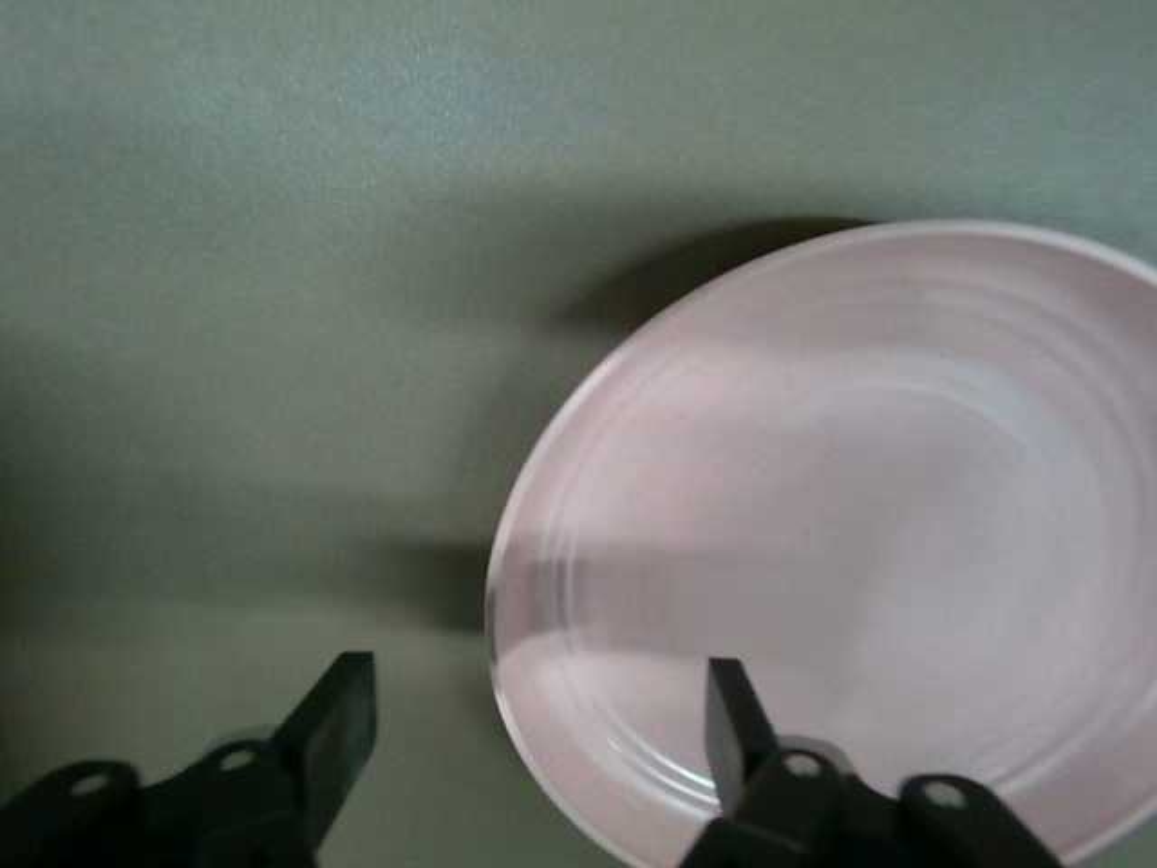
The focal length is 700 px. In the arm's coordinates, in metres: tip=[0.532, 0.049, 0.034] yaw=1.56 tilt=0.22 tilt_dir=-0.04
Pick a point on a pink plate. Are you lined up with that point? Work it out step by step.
Pink plate: at (850, 527)
Spot straight below the gripper: (546, 646)
Error right in the image ~ 0.083 m
Error up in the image ~ 0.028 m
Image right, in the arm's axes = (cos(yaw), sin(yaw)) = (cos(1.56), sin(1.56)) = (0.011, 1.000)
Image up, in the arm's axes = (-sin(yaw), cos(yaw)) = (-1.000, 0.011)
Move = error right * image right + error up * image up = 0.083 * (0.011, 1.000) + 0.028 * (-1.000, 0.011) = (-0.027, 0.083) m
Target = tip + move = (0.532, 0.049) + (-0.027, 0.083) = (0.505, 0.132) m
Length of the move = sqrt((-0.027)**2 + 0.083**2) = 0.087 m
Lined up (within 0.02 m)? 0.087 >= 0.02, so no
